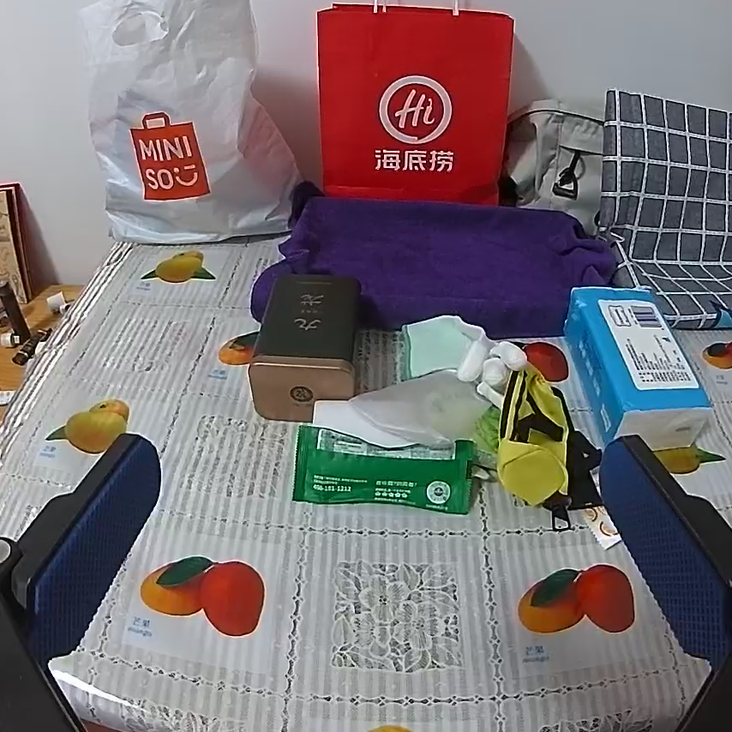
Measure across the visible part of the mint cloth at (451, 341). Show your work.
Real size ≈ 6.9 cm
Endpoints: (406, 351), (480, 336)
Apparent size = √((480 - 406)² + (351 - 336)²) = 76 px
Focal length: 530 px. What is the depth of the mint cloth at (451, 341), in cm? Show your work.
Depth = focal length × real size / apparent size = 530 × 6.9 / 76 = 48.1 cm
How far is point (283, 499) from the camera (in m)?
0.352
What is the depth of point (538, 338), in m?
0.508
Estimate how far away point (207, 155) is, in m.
0.537
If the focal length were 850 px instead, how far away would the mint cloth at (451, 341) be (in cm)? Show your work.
Depth = focal length × real size / apparent size = 850 × 6.9 / 76 = 77.2 cm
